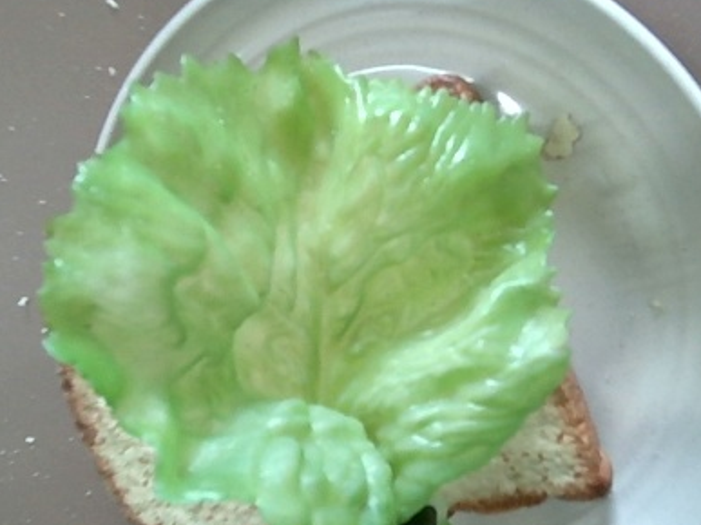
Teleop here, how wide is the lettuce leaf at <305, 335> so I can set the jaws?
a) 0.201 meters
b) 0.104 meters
b) 0.104 meters
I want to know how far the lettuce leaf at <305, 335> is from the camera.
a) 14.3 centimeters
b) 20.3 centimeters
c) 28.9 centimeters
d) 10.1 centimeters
a) 14.3 centimeters
